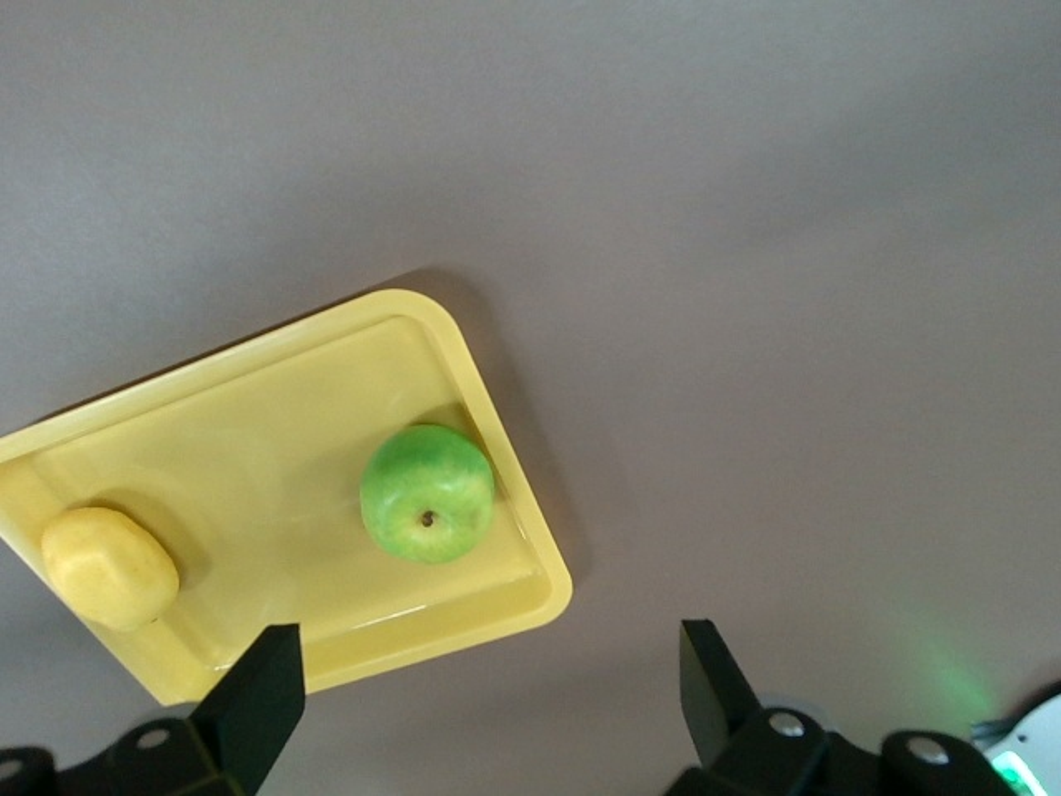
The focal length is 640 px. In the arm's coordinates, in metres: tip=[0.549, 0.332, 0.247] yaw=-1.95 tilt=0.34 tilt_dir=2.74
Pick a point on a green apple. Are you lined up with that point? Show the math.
Green apple: pixel (428, 480)
Going straight down, the gripper lands at: (514, 318)
Error right in the picture ≈ -0.047 m
Error up in the picture ≈ -0.071 m
Picture right, in the arm's axes = (cos(yaw), sin(yaw)) = (cos(-1.95), sin(-1.95)) = (-0.370, -0.929)
Picture up, in the arm's axes = (-sin(yaw), cos(yaw)) = (0.929, -0.370)
Move = error right × picture right + error up × picture up = -0.047 × (-0.370, -0.929) + (-0.071) × (0.929, -0.370) = (-0.049, 0.070) m
Target = tip + move = (0.549, 0.332) + (-0.049, 0.070) = (0.500, 0.402) m
Distance to move = √((-0.049)² + 0.070²) = 0.085 m
Lined up (within 0.02 m)? 0.085 ≥ 0.02, so no
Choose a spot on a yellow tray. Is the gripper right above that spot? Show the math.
Yellow tray: pixel (234, 455)
Going straight down, the gripper lands at: (514, 318)
Error right in the picture ≈ -0.185 m
Error up in the picture ≈ -0.091 m
Picture right, in the arm's axes = (cos(yaw), sin(yaw)) = (cos(-1.95), sin(-1.95)) = (-0.370, -0.929)
Picture up, in the arm's axes = (-sin(yaw), cos(yaw)) = (0.929, -0.370)
Move = error right × picture right + error up × picture up = -0.185 × (-0.370, -0.929) + (-0.091) × (0.929, -0.370) = (-0.016, 0.206) m
Target = tip + move = (0.549, 0.332) + (-0.016, 0.206) = (0.533, 0.538) m
Distance to move = √((-0.016)² + 0.206²) = 0.207 m
Lined up (within 0.02 m)? 0.207 ≥ 0.02, so no
